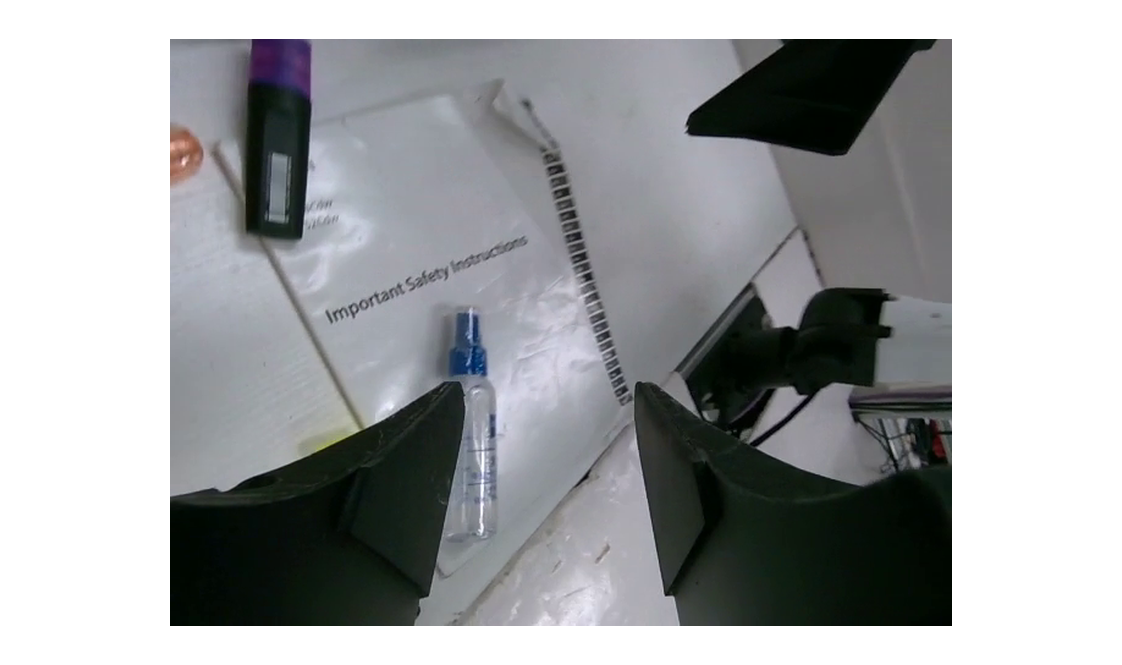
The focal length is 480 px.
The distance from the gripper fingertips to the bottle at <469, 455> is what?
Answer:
12.9 centimeters
